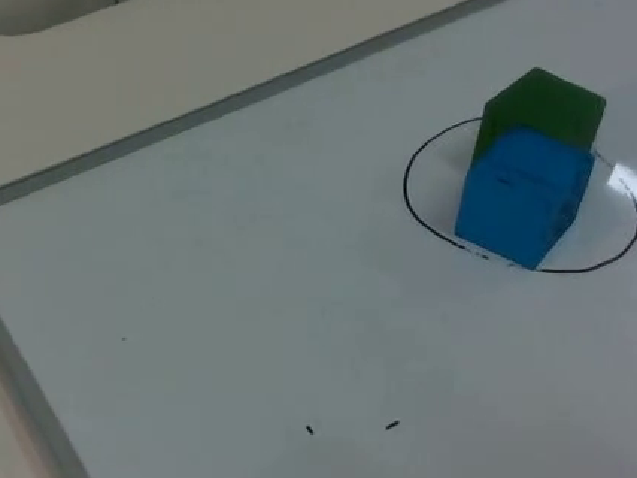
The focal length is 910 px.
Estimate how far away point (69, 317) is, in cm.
51.4
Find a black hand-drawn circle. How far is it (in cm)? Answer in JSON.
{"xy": [600, 265], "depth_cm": 51.2}
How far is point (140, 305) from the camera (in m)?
0.517
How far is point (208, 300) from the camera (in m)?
0.515
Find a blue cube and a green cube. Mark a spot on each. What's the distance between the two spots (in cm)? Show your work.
Blue cube: pixel (524, 190), depth ≈ 48.6 cm
Green cube: pixel (543, 103), depth ≈ 52.3 cm
Gap across the image ≈ 6.0 cm
Depth gap = 52.3 - 48.6 = 3.7 cm
Straight-line distance = √(gap across the image² + depth gap²) = √(6.0² + 3.7²) = 7.0 cm
